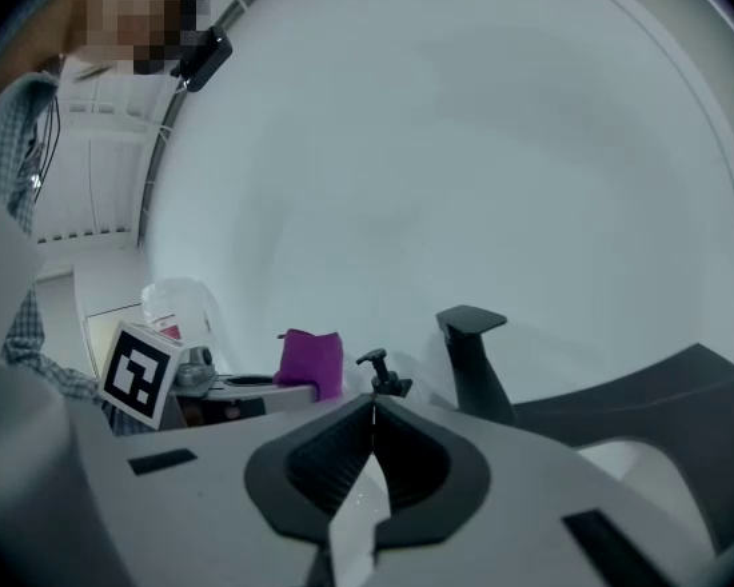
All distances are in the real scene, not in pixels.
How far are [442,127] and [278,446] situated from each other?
1.212ft

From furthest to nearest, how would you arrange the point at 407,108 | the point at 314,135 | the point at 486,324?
the point at 314,135 → the point at 407,108 → the point at 486,324

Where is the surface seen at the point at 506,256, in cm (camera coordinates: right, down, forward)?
(18.3, -4.9, 23.1)

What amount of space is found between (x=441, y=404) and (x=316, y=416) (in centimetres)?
31.4

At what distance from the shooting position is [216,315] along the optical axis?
0.699m

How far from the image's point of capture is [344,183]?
326mm

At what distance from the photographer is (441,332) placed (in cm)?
29.3

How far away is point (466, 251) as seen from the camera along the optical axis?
0.256 m

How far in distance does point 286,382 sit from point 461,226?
28.5cm

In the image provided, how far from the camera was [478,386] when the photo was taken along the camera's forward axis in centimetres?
17.0

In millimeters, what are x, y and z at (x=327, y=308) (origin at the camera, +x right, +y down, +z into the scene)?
(-78, 30, 394)

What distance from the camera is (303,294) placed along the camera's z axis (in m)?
0.420

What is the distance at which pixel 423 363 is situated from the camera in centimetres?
31.6

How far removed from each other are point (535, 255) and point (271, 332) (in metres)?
0.581

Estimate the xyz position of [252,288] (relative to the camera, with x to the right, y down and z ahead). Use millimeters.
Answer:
(-317, -13, 519)

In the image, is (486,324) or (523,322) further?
(523,322)

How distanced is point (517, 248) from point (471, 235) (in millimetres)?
63

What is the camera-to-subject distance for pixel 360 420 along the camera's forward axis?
88mm

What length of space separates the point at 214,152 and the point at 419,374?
95.9cm

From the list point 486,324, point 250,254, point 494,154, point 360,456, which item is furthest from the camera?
point 250,254

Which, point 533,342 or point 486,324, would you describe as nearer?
point 486,324

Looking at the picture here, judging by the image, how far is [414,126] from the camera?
0.826 ft

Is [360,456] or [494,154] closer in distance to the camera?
[360,456]
